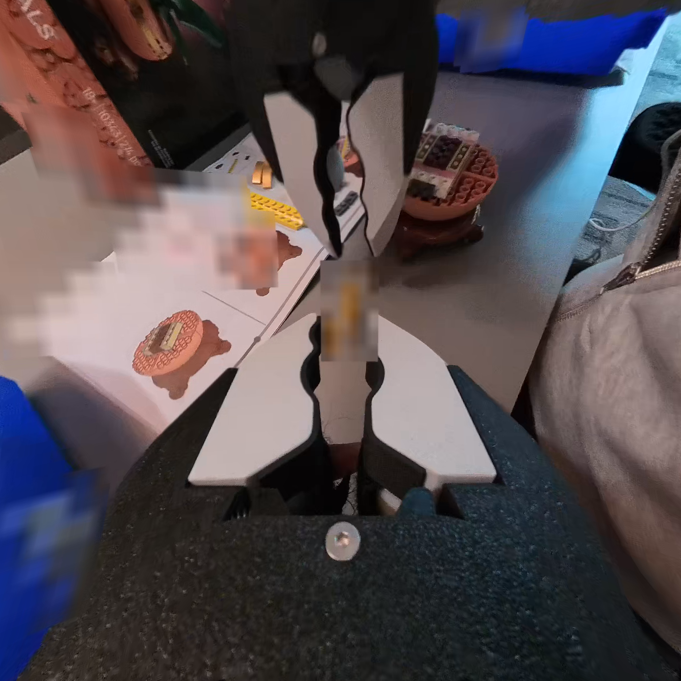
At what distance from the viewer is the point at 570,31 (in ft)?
0.982

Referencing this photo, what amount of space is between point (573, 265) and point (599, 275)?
0.090 m

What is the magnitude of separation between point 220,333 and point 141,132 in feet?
0.675

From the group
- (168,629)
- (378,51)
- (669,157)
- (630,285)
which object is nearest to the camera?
(168,629)

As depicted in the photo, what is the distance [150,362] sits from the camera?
21.1 centimetres

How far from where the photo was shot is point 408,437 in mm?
72

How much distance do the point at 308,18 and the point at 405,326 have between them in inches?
6.51

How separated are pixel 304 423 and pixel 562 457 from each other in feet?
0.613

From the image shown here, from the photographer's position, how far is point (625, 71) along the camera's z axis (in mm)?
346

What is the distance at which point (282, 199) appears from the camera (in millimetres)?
277

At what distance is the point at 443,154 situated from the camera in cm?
19.5

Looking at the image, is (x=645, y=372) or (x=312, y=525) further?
(x=645, y=372)

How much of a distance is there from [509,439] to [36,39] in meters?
0.346

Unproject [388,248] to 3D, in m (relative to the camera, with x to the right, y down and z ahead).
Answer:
(0.040, -0.078, 0.247)

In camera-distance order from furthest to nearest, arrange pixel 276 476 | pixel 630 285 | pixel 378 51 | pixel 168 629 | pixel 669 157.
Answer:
pixel 669 157 > pixel 630 285 > pixel 378 51 > pixel 276 476 > pixel 168 629

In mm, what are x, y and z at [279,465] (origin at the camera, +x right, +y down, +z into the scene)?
(-14, 28, 67)

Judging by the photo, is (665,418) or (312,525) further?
(665,418)

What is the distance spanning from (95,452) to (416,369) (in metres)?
0.209

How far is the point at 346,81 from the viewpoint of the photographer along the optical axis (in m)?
0.147

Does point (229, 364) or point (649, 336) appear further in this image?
point (229, 364)

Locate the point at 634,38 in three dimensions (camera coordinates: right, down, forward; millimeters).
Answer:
(294, -303, 288)

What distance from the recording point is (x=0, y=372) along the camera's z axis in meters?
0.215

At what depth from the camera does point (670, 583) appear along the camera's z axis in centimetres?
13.0
